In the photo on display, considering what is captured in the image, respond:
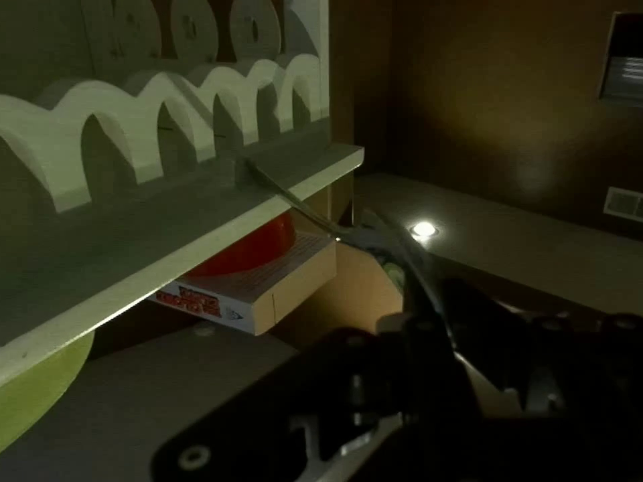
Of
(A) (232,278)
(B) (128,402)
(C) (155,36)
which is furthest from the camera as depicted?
(B) (128,402)

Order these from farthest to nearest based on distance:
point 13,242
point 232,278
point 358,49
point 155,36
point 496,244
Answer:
point 358,49 > point 496,244 > point 155,36 > point 232,278 > point 13,242

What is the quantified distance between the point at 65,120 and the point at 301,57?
0.578 feet

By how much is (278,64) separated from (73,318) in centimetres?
20.5

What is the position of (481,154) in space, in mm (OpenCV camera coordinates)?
(1139, -611, 3422)

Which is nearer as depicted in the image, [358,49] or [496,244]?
[496,244]

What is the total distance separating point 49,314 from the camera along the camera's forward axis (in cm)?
17.9

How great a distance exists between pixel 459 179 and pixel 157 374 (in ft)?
7.962

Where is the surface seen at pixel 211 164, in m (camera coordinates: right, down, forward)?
(-0.058, -0.041, 0.266)

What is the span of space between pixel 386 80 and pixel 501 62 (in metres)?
0.853

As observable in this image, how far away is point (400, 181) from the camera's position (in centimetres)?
378.8

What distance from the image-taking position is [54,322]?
178 millimetres

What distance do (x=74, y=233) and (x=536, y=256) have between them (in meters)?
2.867

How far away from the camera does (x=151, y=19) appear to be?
0.404m

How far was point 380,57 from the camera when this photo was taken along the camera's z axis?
348.8cm

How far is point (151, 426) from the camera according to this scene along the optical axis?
217.8 cm

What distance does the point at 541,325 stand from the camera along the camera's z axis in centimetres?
12.2

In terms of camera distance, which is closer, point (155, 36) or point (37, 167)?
point (37, 167)

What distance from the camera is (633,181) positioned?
2.862 meters

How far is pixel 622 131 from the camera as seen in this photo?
2818 mm

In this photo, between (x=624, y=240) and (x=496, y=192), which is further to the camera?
(x=496, y=192)

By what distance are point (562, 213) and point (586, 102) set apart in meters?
0.723

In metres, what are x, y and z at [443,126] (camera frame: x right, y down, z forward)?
(0.894, -0.834, 3.540)
